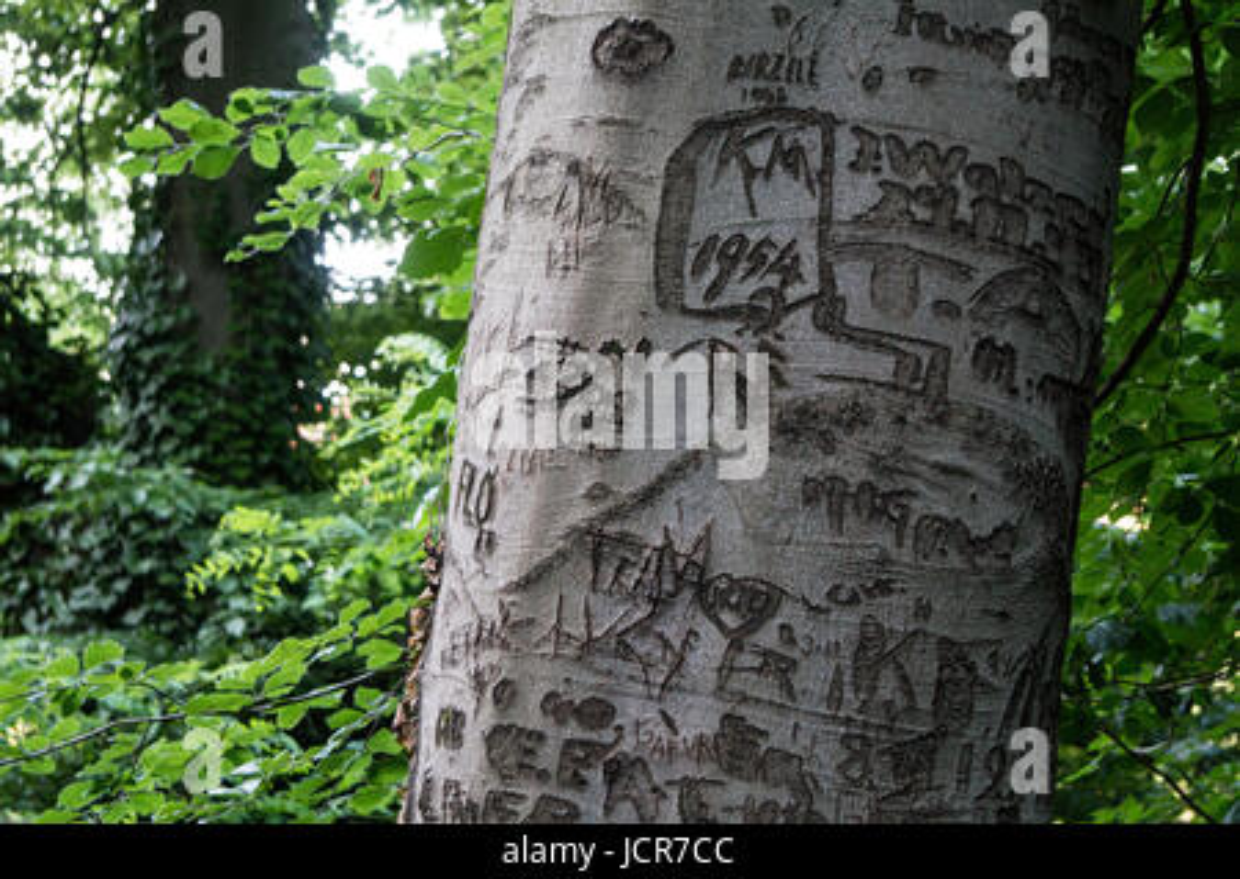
Can the hand, opened 0.2 m, get around the carved heart shape @ x=739, y=604?
[A] Yes
[B] No
A
